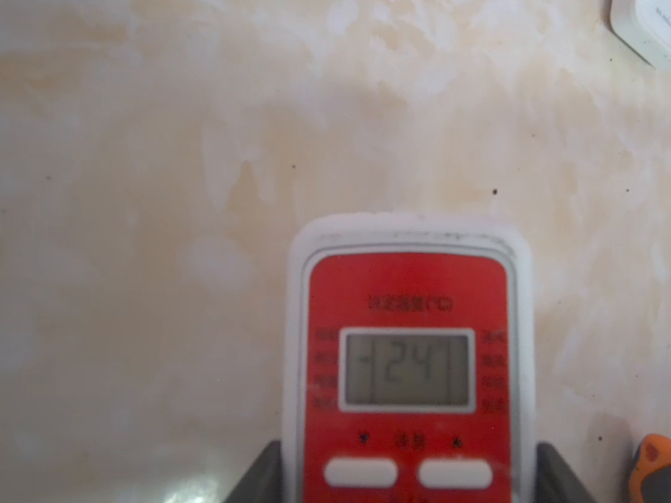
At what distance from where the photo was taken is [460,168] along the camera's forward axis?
0.481ft

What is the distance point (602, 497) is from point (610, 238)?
0.125m

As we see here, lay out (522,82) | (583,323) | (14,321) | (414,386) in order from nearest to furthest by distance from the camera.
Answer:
(414,386), (14,321), (522,82), (583,323)

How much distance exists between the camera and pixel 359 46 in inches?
5.08

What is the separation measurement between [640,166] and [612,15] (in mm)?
74

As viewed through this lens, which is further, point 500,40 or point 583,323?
point 583,323

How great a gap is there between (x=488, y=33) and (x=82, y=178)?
0.138m

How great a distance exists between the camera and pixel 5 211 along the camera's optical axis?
0.102 m

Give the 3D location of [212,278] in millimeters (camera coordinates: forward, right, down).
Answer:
(118, -32, 6)

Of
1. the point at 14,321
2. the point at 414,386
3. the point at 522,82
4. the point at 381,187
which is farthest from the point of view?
the point at 522,82

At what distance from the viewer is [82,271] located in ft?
0.353

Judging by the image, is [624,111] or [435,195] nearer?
[435,195]

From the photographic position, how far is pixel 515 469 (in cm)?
7.9

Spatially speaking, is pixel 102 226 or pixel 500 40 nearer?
pixel 102 226

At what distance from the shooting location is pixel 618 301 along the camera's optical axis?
0.190 metres

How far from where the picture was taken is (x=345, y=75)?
5.03 inches

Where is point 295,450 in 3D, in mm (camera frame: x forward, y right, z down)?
(86, -7, 37)

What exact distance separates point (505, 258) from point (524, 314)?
0.039 feet

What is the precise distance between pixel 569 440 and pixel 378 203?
146 millimetres

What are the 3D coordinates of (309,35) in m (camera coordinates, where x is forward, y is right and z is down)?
(0.123, -0.007, -0.060)

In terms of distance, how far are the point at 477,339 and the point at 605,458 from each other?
177mm

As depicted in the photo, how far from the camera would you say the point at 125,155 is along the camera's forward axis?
109mm

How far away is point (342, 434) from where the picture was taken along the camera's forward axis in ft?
0.278
